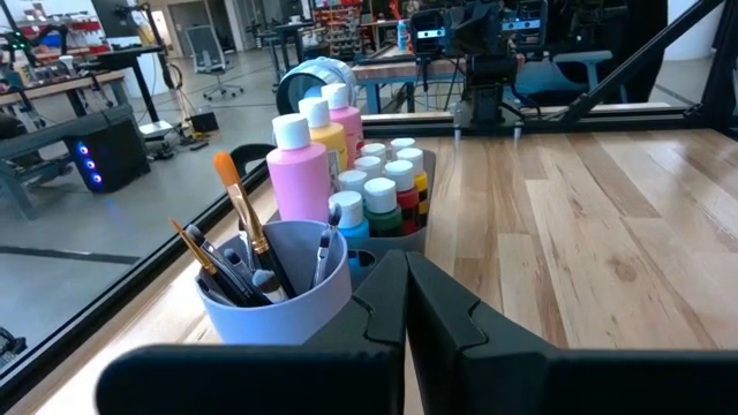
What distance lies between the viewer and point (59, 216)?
2795mm

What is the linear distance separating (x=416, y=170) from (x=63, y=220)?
3.301 metres

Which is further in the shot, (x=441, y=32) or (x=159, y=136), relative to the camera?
(x=159, y=136)

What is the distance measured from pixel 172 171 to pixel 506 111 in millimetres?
3426

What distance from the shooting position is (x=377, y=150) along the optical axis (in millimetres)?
395

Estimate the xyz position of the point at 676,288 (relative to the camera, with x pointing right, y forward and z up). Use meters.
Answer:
(0.260, 0.314, -0.066)

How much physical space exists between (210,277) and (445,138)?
0.605 meters

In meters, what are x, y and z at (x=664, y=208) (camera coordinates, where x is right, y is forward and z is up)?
(0.338, 0.426, 0.003)

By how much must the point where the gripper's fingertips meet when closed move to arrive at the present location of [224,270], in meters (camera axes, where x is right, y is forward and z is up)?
(-0.084, 0.078, -0.011)

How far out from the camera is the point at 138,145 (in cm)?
337.4

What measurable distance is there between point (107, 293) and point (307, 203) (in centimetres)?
23.7

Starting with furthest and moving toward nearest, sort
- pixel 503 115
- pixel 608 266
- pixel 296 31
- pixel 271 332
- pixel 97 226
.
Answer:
pixel 296 31
pixel 97 226
pixel 503 115
pixel 608 266
pixel 271 332

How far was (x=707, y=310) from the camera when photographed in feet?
0.952

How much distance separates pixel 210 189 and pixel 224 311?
303.4 centimetres

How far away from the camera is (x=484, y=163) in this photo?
599 millimetres

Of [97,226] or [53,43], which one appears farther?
[53,43]

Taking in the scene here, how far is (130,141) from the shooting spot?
3287mm

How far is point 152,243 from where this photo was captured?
7.478ft

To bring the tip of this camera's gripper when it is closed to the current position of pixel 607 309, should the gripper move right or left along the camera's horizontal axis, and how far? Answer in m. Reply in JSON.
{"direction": "right", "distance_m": 0.183}

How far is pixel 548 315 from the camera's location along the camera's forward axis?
1.003 feet

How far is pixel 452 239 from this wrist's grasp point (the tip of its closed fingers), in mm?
320

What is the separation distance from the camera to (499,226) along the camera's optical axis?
0.432 m

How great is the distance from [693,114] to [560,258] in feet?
1.586

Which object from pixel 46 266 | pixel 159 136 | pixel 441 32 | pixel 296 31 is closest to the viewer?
pixel 441 32

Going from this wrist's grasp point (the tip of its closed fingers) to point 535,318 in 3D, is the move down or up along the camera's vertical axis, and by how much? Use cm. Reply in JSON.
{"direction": "down", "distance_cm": 6.9}

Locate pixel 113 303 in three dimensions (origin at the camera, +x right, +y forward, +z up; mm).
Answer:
(-254, 364, -92)
